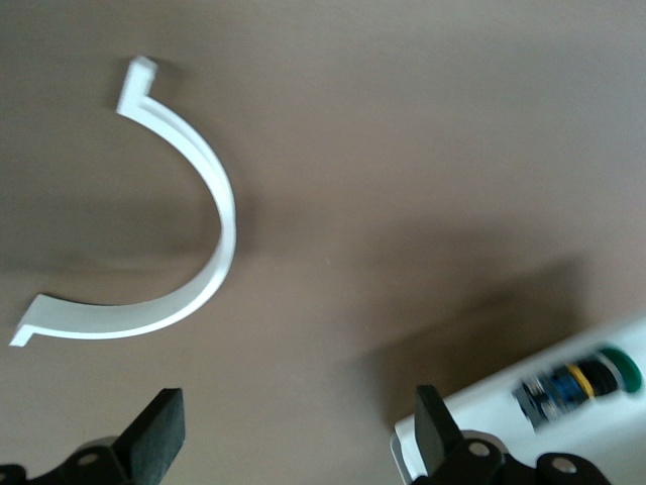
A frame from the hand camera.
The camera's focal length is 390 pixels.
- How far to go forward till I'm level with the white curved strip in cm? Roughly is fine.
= 9
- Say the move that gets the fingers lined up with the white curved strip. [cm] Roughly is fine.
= 17 left; 1 up
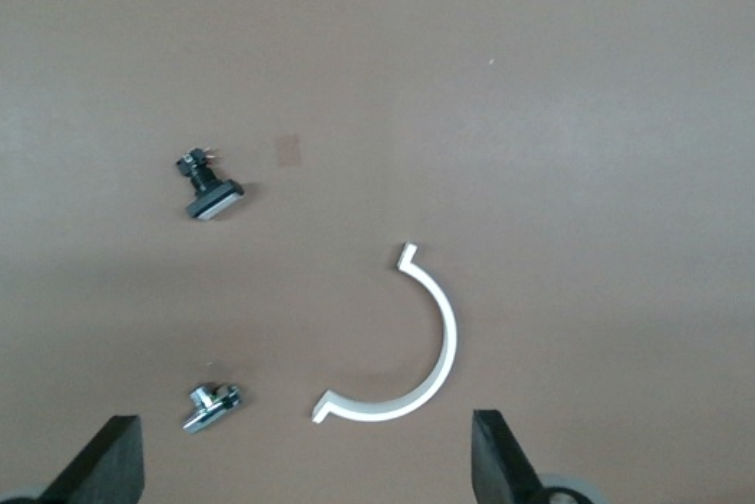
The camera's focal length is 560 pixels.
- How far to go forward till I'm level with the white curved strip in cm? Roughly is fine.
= 37
